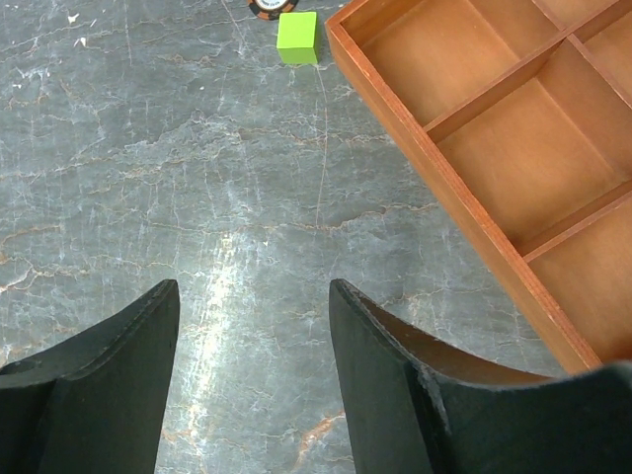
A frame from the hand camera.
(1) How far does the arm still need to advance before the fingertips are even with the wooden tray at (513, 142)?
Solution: 12.7 centimeters
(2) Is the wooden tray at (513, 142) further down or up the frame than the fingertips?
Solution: Up
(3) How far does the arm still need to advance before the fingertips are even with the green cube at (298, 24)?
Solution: 20.4 centimeters
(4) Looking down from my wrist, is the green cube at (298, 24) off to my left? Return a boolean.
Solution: False
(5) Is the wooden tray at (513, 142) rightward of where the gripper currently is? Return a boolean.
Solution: True
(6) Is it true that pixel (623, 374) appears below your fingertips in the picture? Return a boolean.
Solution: True
